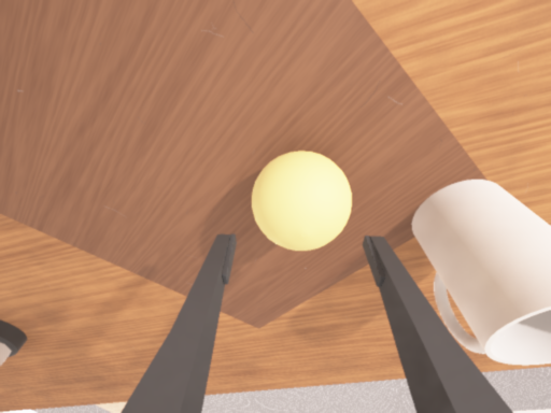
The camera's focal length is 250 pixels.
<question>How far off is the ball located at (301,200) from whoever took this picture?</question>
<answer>Approximately 14.0 centimetres.</answer>
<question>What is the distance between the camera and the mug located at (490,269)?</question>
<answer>Approximately 14.9 centimetres.</answer>
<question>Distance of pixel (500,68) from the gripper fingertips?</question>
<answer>Approximately 16.0 centimetres.</answer>
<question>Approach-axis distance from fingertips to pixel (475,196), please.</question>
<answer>Approximately 6.1 centimetres.</answer>
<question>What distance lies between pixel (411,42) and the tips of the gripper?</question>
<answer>Approximately 13.0 centimetres.</answer>
